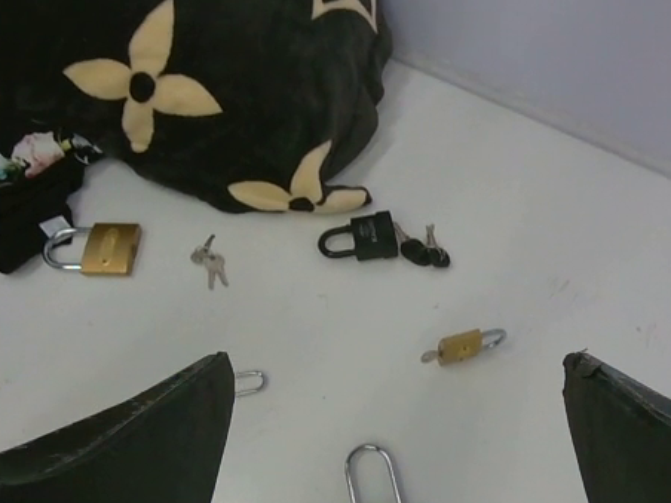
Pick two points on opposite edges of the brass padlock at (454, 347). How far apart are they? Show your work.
Real size: about 9.2 cm
Opposite edges: (422, 356), (504, 336)
Size in pixels = sqrt((504 - 422)^2 + (356 - 336)^2) = 84 px
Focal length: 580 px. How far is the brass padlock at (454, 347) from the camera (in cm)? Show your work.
Depth = focal length * real size / size in pixels = 580 * 9.2 / 84 = 63.5 cm
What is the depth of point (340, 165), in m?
0.701
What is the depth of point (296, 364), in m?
0.595
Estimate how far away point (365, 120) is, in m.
0.710
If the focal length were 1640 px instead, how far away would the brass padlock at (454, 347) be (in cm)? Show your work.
Depth = focal length * real size / size in pixels = 1640 * 9.2 / 84 = 179.6 cm
